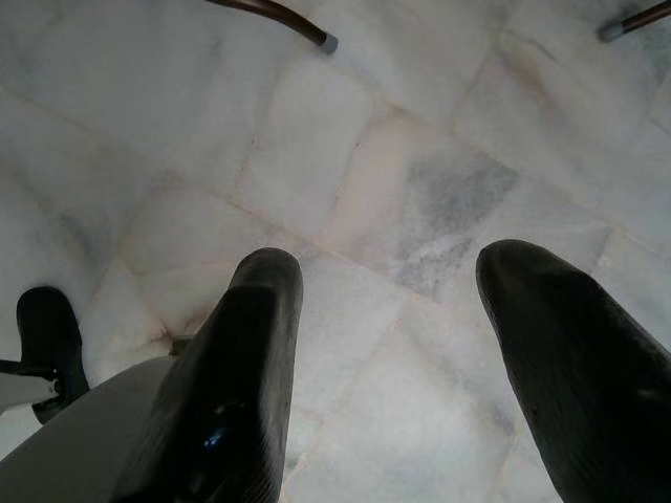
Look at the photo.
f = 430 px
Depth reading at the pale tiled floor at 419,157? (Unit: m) 0.656
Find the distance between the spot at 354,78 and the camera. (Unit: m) 0.648
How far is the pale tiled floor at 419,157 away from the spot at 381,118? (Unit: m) 0.085
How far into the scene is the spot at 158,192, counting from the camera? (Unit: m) 0.613
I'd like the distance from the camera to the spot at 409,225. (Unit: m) 0.651
